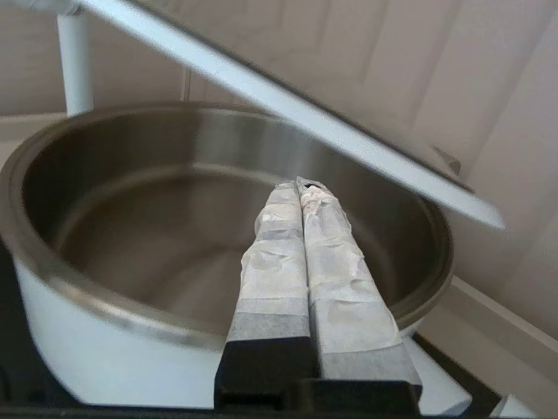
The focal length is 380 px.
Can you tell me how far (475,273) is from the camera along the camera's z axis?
1.290ft

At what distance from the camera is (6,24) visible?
1.572 ft

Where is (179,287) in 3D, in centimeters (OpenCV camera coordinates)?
(-8.7, 6.8, 32.5)

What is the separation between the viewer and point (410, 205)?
33.3cm

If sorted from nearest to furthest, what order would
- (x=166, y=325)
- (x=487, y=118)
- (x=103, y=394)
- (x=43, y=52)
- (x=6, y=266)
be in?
(x=166, y=325)
(x=103, y=394)
(x=6, y=266)
(x=487, y=118)
(x=43, y=52)

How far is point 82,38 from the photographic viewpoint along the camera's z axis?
0.439m

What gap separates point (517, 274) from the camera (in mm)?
365

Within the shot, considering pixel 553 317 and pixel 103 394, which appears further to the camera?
pixel 553 317

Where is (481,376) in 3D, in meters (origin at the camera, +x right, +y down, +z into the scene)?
(0.177, 0.146, 0.327)

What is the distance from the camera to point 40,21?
0.502 metres

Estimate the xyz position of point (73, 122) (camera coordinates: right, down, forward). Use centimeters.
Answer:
(-18.1, -7.7, 32.4)

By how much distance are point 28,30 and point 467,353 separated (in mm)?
658

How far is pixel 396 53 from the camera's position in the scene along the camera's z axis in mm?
420

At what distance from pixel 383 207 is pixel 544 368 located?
0.656 ft

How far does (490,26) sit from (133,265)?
15.51 inches

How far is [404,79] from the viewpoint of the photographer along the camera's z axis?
16.44 inches

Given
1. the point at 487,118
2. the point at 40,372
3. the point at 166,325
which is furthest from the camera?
the point at 487,118

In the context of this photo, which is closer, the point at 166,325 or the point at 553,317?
the point at 166,325

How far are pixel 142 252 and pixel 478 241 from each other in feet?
1.098

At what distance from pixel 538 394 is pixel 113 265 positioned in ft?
1.257

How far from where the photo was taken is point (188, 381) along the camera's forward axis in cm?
17.4

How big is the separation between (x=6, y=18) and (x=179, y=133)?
0.988 feet

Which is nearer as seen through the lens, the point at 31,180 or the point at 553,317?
the point at 31,180
